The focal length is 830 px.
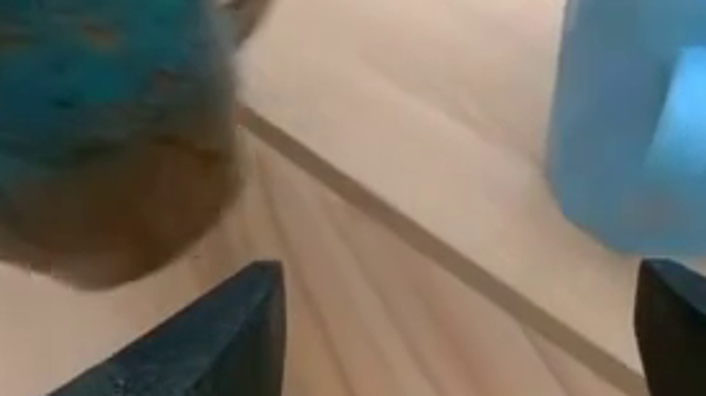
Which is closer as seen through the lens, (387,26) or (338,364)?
(387,26)

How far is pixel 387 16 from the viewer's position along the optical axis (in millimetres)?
341

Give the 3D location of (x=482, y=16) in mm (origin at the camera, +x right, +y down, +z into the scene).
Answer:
(55, -77, 345)

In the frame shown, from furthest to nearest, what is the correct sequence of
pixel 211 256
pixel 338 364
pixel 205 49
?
pixel 211 256 → pixel 338 364 → pixel 205 49

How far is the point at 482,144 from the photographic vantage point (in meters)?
0.29

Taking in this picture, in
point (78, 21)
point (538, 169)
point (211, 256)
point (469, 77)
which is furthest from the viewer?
point (211, 256)

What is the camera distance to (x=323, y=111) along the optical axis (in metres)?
0.30

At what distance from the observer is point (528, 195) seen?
10.84 inches

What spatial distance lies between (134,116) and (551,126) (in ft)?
0.46

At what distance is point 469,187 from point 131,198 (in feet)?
0.38

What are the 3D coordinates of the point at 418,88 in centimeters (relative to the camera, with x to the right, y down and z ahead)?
(2.5, -4.2, 31.0)

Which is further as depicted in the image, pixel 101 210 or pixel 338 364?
pixel 338 364

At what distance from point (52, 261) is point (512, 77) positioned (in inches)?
7.18

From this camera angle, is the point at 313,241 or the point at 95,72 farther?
the point at 313,241

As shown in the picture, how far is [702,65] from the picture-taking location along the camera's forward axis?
0.616 feet

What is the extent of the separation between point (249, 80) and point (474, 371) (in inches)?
7.14

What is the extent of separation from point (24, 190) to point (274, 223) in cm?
26.3

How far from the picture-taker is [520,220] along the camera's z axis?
0.875 ft

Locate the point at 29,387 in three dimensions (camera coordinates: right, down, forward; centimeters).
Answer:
(-14.3, 8.3, 37.8)

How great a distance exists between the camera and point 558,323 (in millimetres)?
242

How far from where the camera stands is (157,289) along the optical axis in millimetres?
419

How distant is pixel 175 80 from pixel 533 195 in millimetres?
137

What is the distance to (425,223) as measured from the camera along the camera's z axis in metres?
0.26
